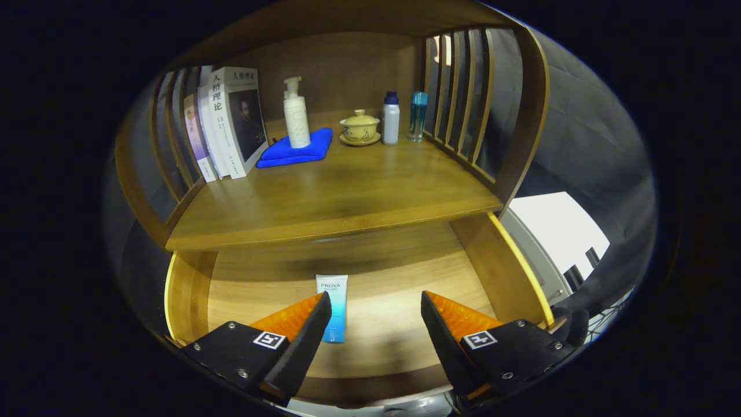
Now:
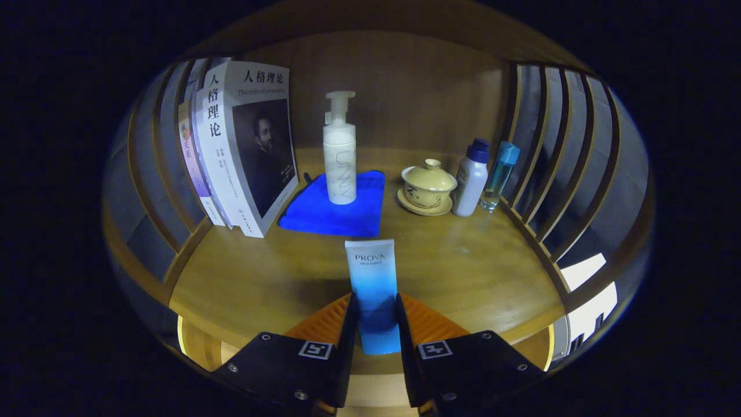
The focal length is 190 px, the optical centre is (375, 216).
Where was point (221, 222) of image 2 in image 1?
[213, 177]
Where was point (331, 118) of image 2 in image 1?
[288, 94]
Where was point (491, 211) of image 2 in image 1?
[419, 142]
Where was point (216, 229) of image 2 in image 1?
[208, 185]
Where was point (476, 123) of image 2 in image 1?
[396, 85]
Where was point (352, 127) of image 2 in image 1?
[302, 97]
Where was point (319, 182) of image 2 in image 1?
[283, 140]
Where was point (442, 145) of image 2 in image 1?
[372, 104]
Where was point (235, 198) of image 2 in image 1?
[228, 147]
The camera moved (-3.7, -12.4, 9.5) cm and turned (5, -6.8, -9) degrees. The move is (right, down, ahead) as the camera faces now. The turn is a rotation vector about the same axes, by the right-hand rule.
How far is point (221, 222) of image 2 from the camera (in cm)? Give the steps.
In image 1: (213, 177)
Lens distortion: too large to triangulate
Estimated depth: about 22.4 cm
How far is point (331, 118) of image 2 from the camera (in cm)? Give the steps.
In image 1: (288, 94)
Lens distortion: too large to triangulate
Estimated depth: about 19.5 cm
